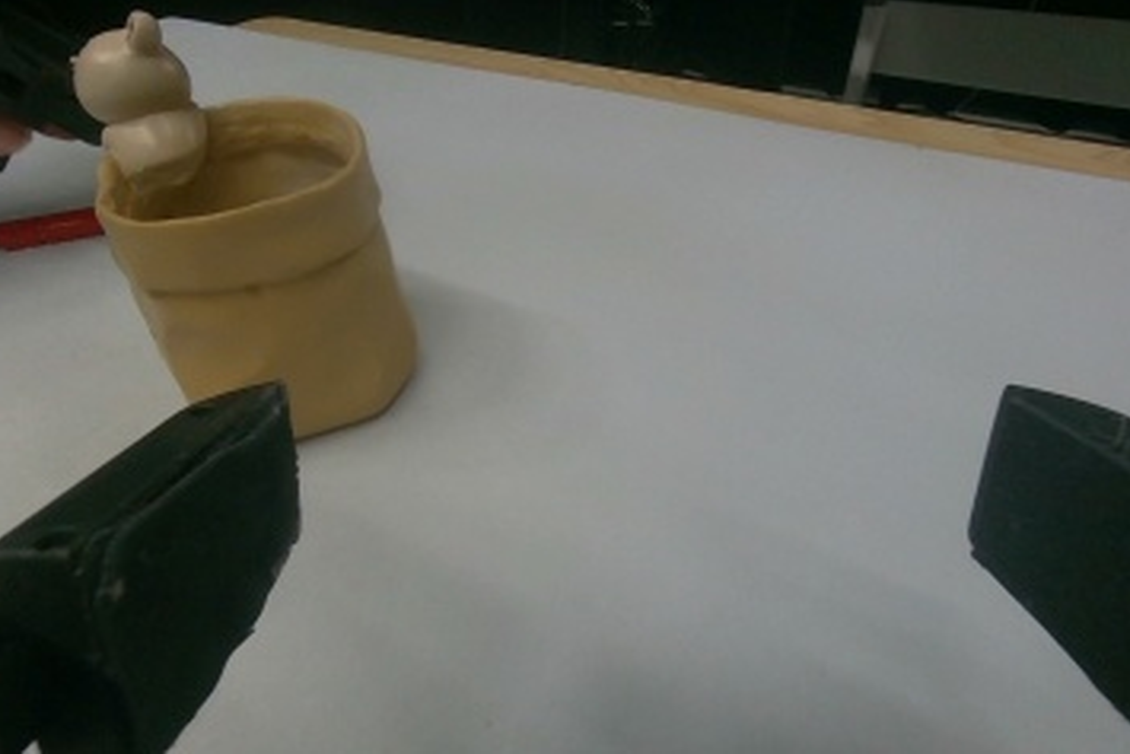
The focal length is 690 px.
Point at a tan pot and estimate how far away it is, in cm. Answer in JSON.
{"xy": [253, 249], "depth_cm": 15.9}
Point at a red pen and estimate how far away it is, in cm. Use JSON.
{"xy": [74, 224], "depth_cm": 29.7}
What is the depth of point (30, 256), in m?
0.293
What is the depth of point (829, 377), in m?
0.220
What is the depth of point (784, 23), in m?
1.581
